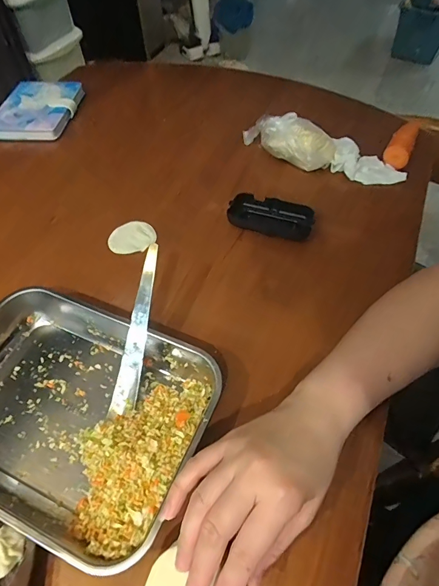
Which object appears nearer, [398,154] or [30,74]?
[398,154]

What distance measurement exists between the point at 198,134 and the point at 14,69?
1278 millimetres

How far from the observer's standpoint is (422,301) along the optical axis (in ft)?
1.24

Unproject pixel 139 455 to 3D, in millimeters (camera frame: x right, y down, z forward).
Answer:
(-66, 133, 300)

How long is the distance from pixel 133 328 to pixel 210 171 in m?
0.30

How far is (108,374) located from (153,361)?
0.158ft

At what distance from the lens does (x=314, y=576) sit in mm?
285

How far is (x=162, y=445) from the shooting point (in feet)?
1.02

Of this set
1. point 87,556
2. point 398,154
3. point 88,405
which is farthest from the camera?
point 398,154

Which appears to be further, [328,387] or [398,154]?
[398,154]

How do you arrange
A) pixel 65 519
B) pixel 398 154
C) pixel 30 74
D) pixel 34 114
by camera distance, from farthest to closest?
1. pixel 30 74
2. pixel 34 114
3. pixel 398 154
4. pixel 65 519

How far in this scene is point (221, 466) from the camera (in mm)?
262

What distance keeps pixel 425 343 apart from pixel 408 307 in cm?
3.9

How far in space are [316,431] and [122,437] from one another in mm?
164

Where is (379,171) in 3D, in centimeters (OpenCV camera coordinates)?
(25.6, -19.4, 58.6)

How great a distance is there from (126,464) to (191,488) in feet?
0.21

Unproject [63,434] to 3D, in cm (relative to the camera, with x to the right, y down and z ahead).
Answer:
(-14.6, 13.3, 34.4)

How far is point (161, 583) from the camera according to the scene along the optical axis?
252mm

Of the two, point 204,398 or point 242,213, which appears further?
point 242,213

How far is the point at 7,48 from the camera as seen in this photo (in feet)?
4.47

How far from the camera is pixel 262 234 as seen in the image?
0.50 meters

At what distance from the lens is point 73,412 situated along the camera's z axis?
1.174 feet

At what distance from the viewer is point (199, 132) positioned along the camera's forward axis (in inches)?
23.08
